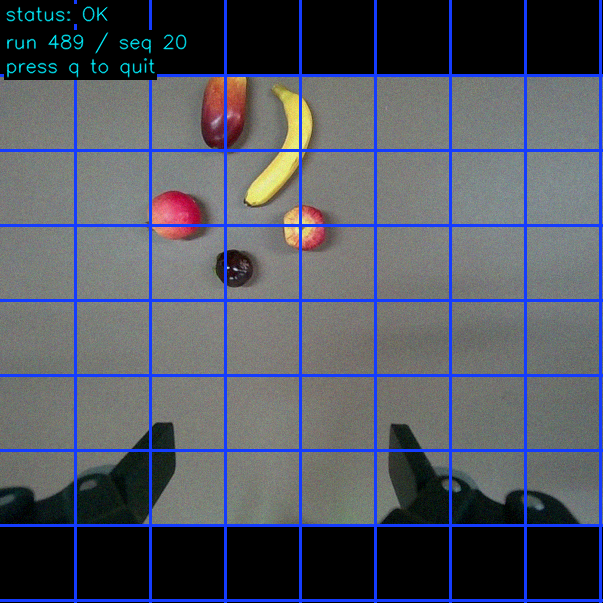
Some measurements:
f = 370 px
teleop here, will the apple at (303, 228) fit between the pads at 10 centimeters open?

yes

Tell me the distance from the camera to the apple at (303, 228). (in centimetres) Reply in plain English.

55.2 centimeters.

